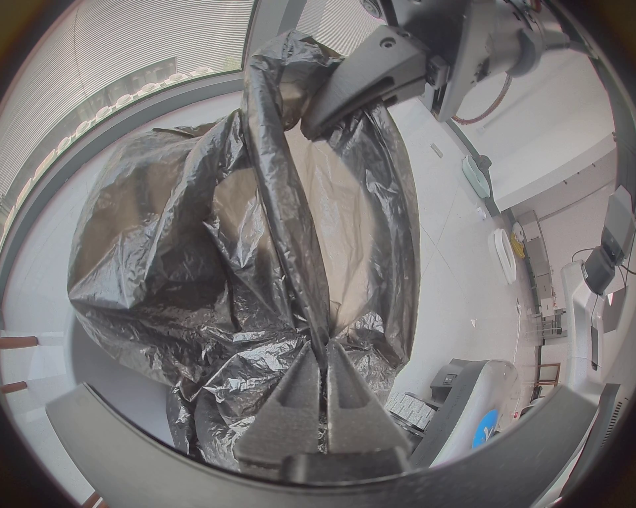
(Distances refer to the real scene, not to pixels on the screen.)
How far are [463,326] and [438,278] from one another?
265mm

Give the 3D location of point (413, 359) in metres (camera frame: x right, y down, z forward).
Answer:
(0.278, 0.305, 0.415)

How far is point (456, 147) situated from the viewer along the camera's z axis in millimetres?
1291

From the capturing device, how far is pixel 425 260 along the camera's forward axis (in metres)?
0.537

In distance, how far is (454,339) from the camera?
50.6 cm

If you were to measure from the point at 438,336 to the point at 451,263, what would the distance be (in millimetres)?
318

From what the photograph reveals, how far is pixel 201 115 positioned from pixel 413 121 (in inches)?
52.90

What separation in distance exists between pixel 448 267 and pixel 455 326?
0.773ft

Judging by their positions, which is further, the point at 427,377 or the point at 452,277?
the point at 452,277

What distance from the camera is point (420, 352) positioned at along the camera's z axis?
0.429 m

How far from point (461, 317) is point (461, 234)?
0.424m

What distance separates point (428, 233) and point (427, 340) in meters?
0.381

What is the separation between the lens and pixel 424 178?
2.312 feet

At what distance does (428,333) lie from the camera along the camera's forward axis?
45.9 cm

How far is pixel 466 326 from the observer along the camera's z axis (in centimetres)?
55.5

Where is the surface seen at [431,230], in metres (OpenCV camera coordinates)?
(0.449, -0.097, 0.602)

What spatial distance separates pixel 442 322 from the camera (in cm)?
49.8

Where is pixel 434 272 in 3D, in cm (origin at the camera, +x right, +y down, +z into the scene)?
(41.5, 6.3, 54.1)

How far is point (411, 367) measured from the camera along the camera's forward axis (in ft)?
1.330
